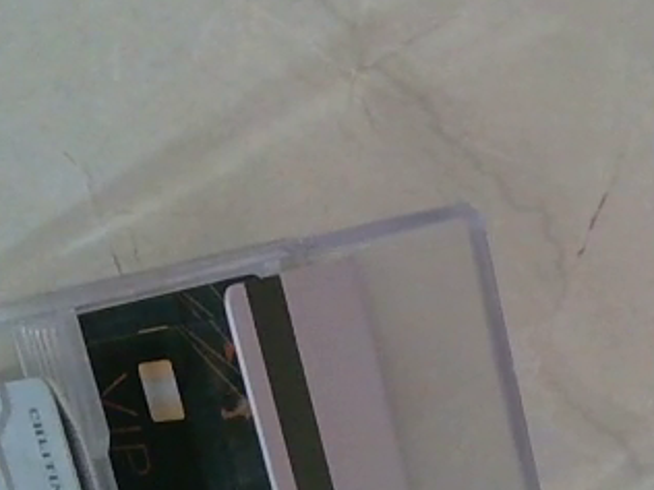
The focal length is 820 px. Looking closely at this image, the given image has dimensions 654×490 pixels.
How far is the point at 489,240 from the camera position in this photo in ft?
0.644

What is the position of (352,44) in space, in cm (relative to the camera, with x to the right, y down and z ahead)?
(0.7, -4.6, 19.4)

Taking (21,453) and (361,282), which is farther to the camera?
(361,282)

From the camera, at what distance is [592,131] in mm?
201

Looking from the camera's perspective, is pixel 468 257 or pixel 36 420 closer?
pixel 36 420

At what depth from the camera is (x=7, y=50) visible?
18.4 cm

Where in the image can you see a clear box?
(516, 433)

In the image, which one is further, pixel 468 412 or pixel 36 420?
pixel 468 412

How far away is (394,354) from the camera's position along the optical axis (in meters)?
0.192

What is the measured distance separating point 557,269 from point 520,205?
0.061ft

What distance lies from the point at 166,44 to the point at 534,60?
86 millimetres

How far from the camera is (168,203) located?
187mm

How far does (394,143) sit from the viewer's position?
0.194 m

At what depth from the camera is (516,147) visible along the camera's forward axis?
198mm

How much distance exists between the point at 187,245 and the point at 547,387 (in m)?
0.093

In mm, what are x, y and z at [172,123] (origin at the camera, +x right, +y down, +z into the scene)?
(-33, -26, 188)

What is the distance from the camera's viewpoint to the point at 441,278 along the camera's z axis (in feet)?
0.638

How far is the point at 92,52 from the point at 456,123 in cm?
8.2
